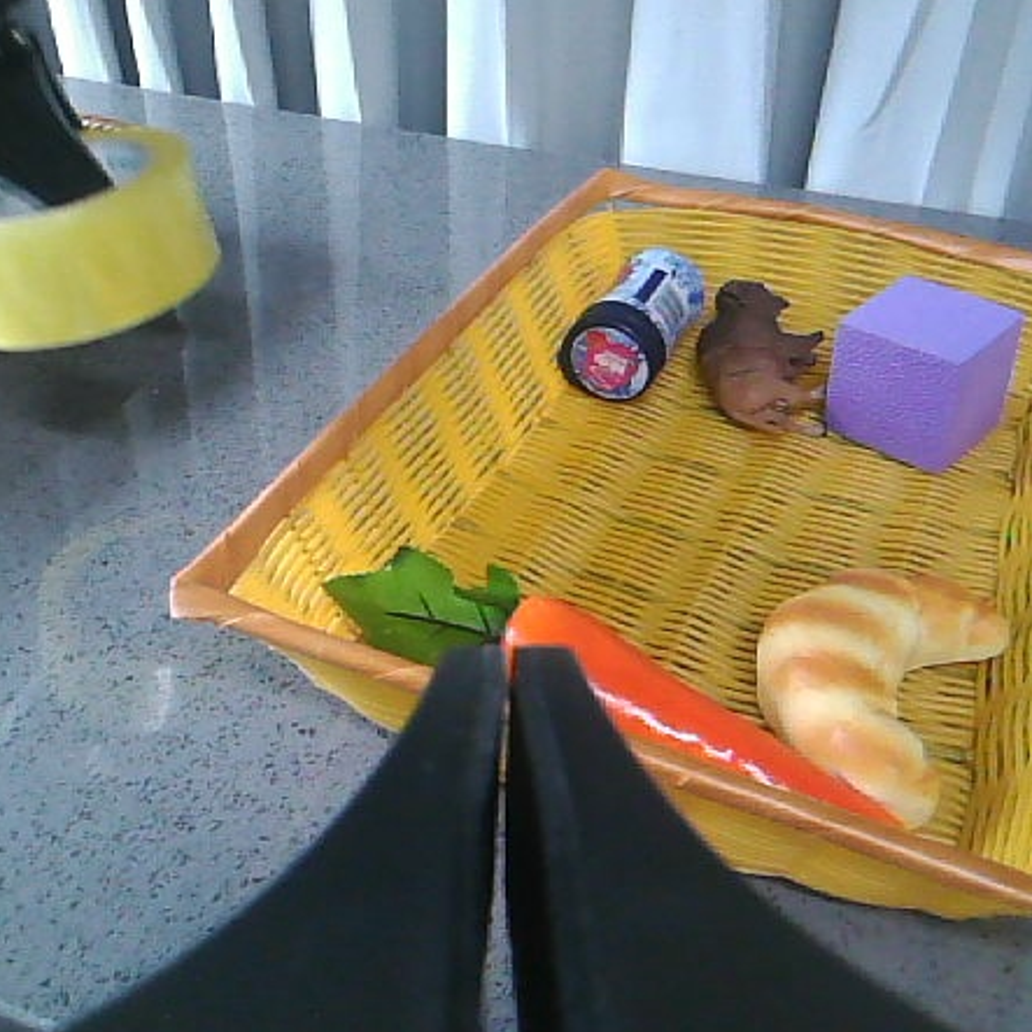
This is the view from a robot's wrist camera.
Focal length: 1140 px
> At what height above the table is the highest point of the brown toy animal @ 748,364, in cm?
4.5 centimetres
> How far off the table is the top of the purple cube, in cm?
7.1 centimetres
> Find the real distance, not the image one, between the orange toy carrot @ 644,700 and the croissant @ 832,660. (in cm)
6.7 centimetres
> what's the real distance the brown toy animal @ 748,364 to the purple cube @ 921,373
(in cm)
8.3 centimetres
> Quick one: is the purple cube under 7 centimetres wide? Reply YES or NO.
NO
